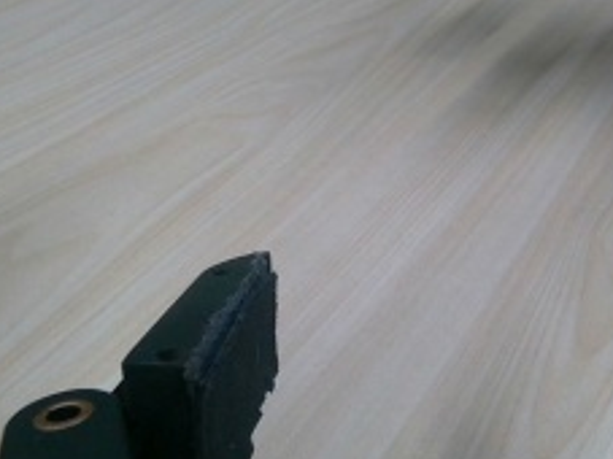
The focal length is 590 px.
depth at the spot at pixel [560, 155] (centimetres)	25.1
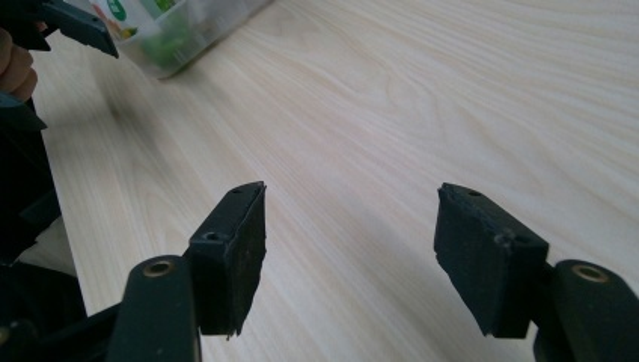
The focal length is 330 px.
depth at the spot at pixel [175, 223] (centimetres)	22.2
